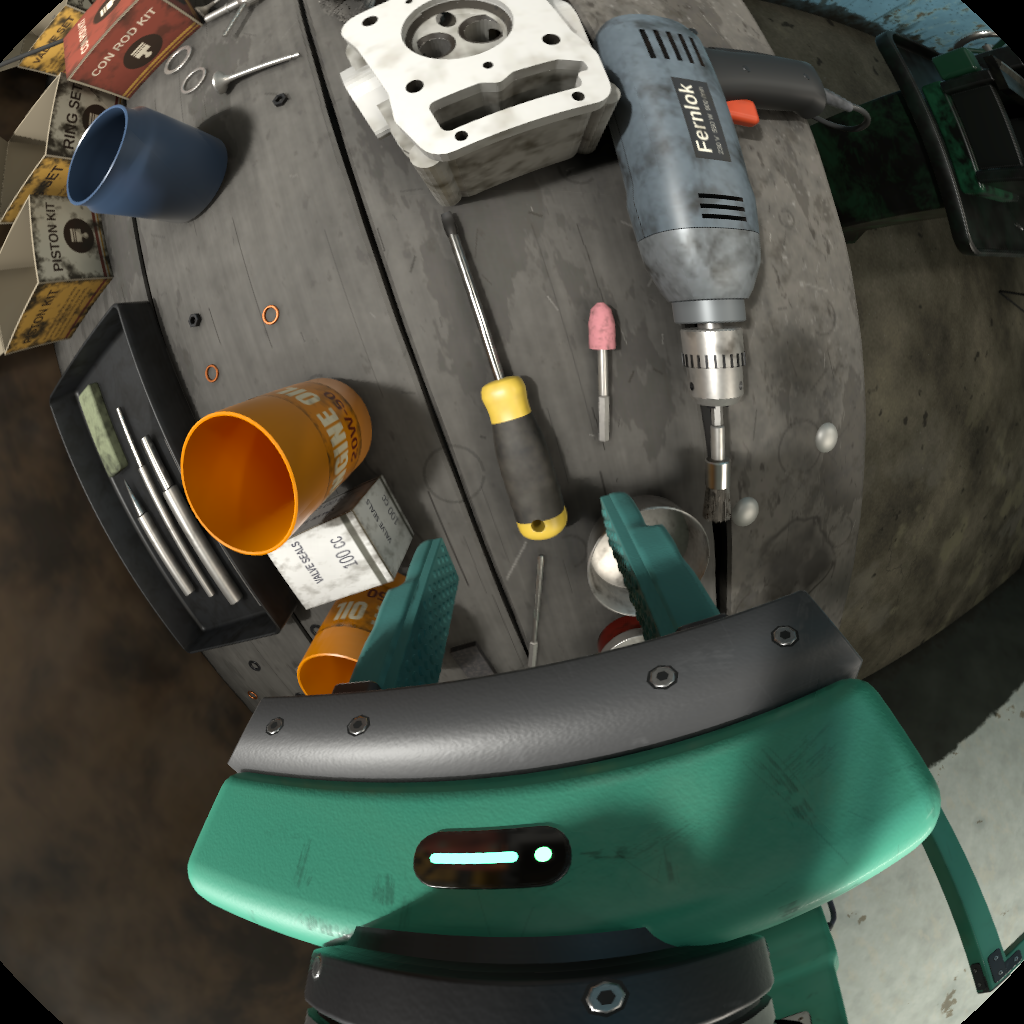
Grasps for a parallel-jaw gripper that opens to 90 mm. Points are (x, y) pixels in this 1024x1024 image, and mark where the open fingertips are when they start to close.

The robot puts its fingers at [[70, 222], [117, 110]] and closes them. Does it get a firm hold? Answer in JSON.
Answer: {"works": false, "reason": "misses"}

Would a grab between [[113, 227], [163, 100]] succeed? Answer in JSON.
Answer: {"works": true}

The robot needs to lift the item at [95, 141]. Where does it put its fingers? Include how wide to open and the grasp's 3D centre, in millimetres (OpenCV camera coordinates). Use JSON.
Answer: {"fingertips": [[101, 225], [159, 100]], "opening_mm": 90, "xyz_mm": [-240, -218, 102]}

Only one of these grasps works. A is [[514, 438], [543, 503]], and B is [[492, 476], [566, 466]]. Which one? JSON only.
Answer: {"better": "B", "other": "too_narrow"}

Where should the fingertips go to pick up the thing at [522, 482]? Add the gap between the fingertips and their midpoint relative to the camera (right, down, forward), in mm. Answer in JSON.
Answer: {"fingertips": [[483, 434], [547, 411]], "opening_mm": 42, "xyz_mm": [2, -55, 250]}

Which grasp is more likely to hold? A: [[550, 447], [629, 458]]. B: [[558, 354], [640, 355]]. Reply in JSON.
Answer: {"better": "B", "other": "misses"}

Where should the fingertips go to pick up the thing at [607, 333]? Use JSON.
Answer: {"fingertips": [[579, 374], [623, 373]]}

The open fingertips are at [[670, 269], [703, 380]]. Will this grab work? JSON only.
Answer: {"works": false, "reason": "finger_hits_object"}

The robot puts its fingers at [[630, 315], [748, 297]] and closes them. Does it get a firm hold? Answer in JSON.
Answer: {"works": false, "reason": "slips"}

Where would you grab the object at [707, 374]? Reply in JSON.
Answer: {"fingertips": [[647, 318], [741, 406]]}

